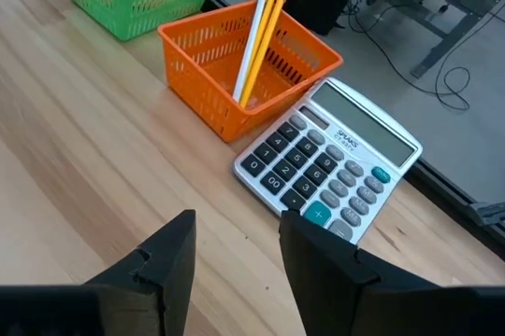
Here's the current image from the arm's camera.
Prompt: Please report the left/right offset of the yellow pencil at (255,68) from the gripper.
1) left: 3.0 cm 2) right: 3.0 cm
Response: 2)

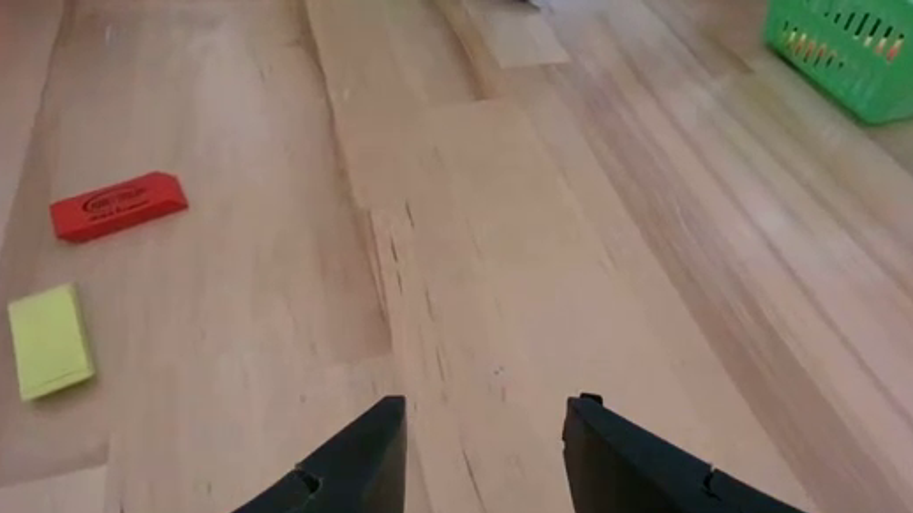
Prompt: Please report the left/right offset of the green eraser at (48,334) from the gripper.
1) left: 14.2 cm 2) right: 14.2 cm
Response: 1)

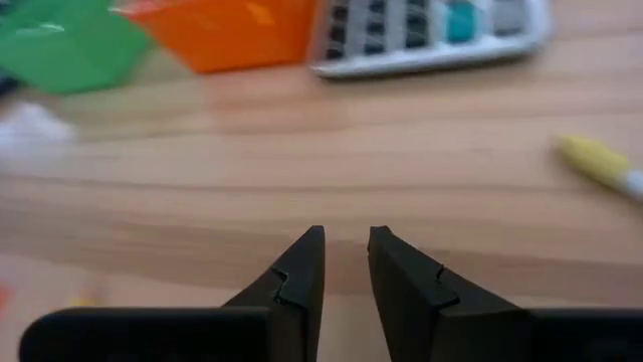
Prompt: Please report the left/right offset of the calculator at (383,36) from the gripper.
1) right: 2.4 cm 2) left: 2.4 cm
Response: 1)

